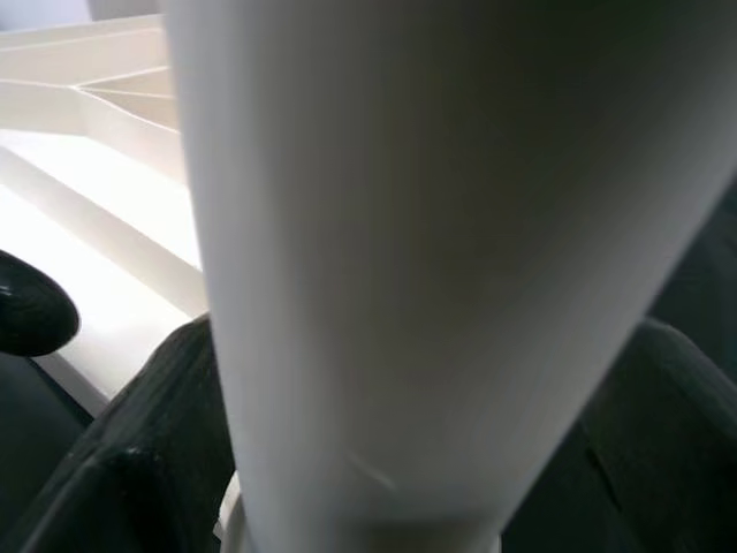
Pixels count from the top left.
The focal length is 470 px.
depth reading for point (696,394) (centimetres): 6.3
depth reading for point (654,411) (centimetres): 6.8
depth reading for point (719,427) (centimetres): 6.0
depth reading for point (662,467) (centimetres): 6.7
